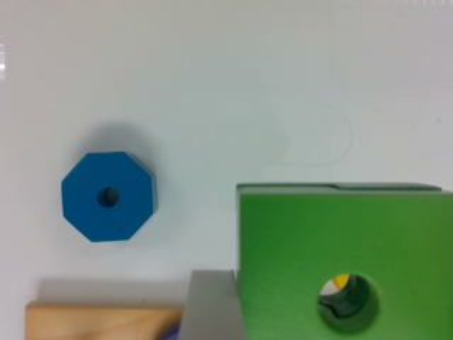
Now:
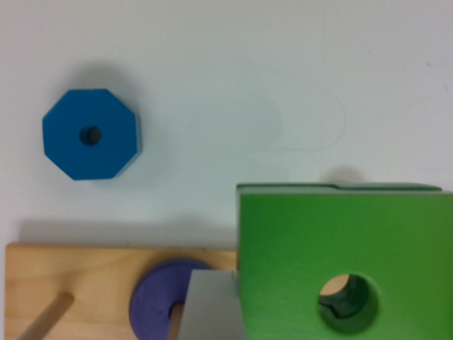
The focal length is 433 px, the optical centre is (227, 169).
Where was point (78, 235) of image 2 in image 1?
[95, 294]
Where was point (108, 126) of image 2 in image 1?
[125, 188]
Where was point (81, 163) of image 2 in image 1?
[99, 225]
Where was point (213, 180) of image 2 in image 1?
[227, 236]
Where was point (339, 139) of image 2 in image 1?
hidden
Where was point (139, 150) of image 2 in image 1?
[155, 209]
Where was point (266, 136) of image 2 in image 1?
hidden
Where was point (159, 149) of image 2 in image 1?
[174, 206]
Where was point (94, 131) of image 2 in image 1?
[110, 192]
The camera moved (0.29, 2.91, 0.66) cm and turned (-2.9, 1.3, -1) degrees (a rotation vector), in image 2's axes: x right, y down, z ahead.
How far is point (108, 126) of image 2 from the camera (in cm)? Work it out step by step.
Same point in image 1: (125, 188)
Lens distortion: small
With the camera's turn undone = (125, 188) rotated by (2.9, -1.3, 1) degrees = (115, 164)
Disparity in y = 164 - 126 = 38 px
Pixels from centre = 164 - 169 = -5 px
Depth = (focal length * move down - pixels from centre * move ahead) / disparity = (433 * 2.91 - (-5) * 0.66) / 38 = (1260.03 - (-3.3)) / 38 = 1263.33 / 38 = 33.2 cm
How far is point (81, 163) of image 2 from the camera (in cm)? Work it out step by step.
Same point in image 1: (99, 225)
Lens distortion: small
With the camera's turn undone = (99, 225) rotated by (2.9, -1.3, 1) degrees = (88, 201)
Disparity in y = 201 - 163 = 38 px
Pixels from centre = 201 - 169 = 32 px
Depth = (focal length * move down - pixels from centre * move ahead) / disparity = (433 * 2.91 - 32 * 0.66) / 38 = (1260.03 - 21.12) / 38 = 1238.91 / 38 = 32.6 cm
